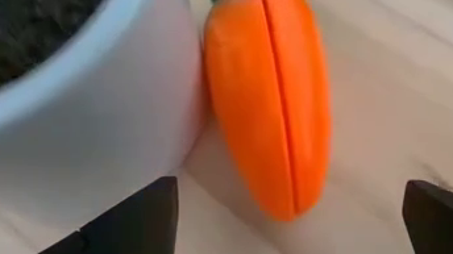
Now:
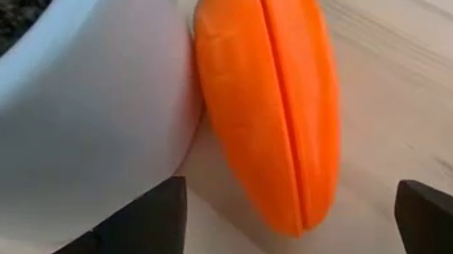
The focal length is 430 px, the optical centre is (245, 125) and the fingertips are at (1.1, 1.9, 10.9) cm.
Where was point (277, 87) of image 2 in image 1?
[277, 92]
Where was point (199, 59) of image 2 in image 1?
[208, 63]
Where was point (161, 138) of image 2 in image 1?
[172, 132]
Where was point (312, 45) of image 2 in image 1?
[309, 56]
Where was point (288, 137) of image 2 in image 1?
[285, 135]
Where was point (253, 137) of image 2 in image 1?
[254, 135]
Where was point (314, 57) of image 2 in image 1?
[310, 67]
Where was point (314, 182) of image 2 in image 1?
[306, 174]
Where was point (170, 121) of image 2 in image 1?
[180, 118]
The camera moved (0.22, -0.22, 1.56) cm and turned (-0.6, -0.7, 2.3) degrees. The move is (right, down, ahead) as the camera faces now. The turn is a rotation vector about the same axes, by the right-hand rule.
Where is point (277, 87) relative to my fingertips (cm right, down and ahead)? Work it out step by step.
In image 1: (277, 92)
Lens distortion: small
Without the rotation = (277, 92) rotated by (0.6, 0.7, -2.3) degrees = (281, 86)
Shift in x = 281 − 277 = 4 px, too small to triangulate
Estimated depth ≈ 10.1 cm
Right of the camera = (x − centre x) × depth ÷ focal length = (277 − 245) × 10.1 ÷ 430 = 0.8 cm
Down from the camera = (y − centre y) × depth ÷ focal length = (87 − 125) × 10.1 ÷ 430 = -0.9 cm
From the fingertips = (right, down, depth) − fingertips = (0.8, -0.9, 10.1) − (1.1, 1.9, 10.9) = (-0.3, -2.8, -0.8) cm
If I closed now, would that point be between the fingertips? no
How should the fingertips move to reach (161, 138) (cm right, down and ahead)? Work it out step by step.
In image 1: (172, 132)
Lens distortion: small
Without the rotation = (172, 132) rotated by (0.6, 0.7, -2.3) degrees = (178, 130)
Shift in x = 178 − 161 = 17 px
Pixels from centre = 178 − 245 = -67 px
Depth = (focal length × move right − pixels from centre × move ahead) ÷ shift = (430 × 0.22 − (-67) × 1.56) ÷ 17 = (94.6 − (-104.52)) ÷ 17 = 199.12 ÷ 17 = 11.7 cm
Right of the camera = (x − centre x) × depth ÷ focal length = (161 − 245) × 11.7 ÷ 430 = -2.3 cm
Down from the camera = (y − centre y) × depth ÷ focal length = (138 − 125) × 11.7 ÷ 430 = 0.4 cm
From the fingertips = (right, down, depth) − fingertips = (-2.3, 0.4, 11.7) − (1.1, 1.9, 10.9) = (-3.4, -1.5, 0.8) cm
If I closed now, would that point be between the fingertips? maybe
